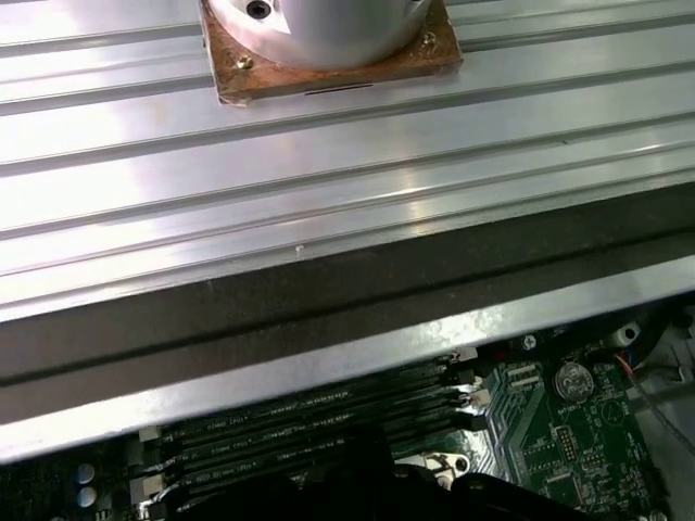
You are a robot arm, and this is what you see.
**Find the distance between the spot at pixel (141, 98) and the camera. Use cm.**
25.6 cm.

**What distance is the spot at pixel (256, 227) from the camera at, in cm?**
24.4 cm.

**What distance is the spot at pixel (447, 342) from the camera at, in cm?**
6.5 cm.

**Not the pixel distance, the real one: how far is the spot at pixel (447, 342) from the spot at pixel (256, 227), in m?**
0.194 m.

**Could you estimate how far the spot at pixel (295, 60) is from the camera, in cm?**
25.7 cm.

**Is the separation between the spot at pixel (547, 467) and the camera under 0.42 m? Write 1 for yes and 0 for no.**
1

